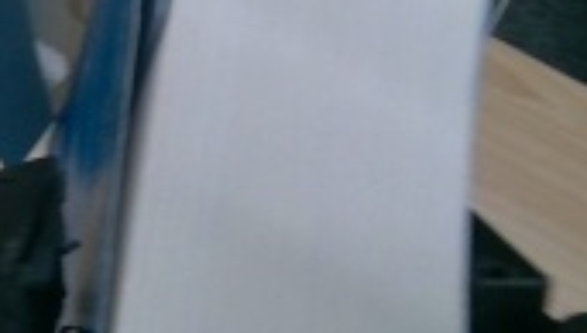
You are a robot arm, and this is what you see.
**Distance of point (183, 310) from the lens? Tell me briefly.**
Point (183, 310) has a depth from the camera of 6.9 centimetres.

**Please tell me the depth of point (8, 235) as seen from the camera. Tell me briefly.**
Point (8, 235) has a depth from the camera of 7.9 centimetres.

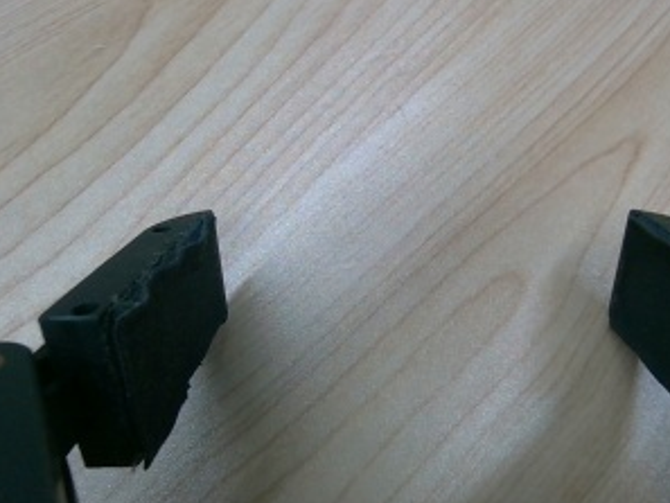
**Distance of point (249, 197) from the lens? Tell me briefly.**
Point (249, 197) has a depth from the camera of 11.4 centimetres.

**Please tell me the depth of point (357, 353) as seen from the camera. Tell me briefly.**
Point (357, 353) has a depth from the camera of 9.7 centimetres.

